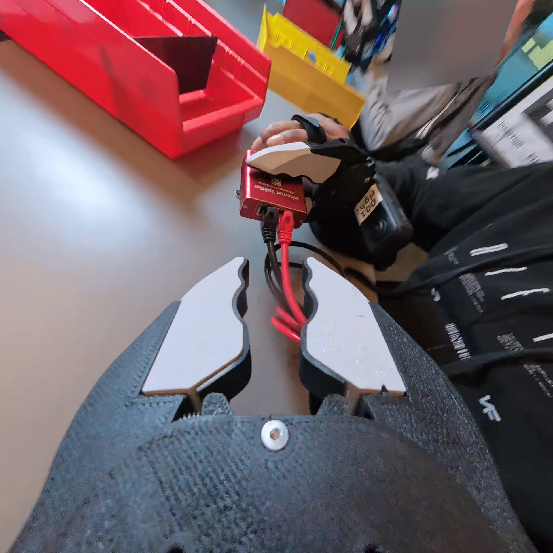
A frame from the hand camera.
lens-to-spot at pixel (541, 114) distance:
19.2 in
distance the spot at pixel (516, 64) to the spot at pixel (390, 280):
214.5 in
Euclidean distance the spot at pixel (541, 114) to the spot at pixel (14, 333):
35.1 in
nearer of the spot at pixel (14, 333) and the spot at pixel (487, 238):
the spot at pixel (14, 333)
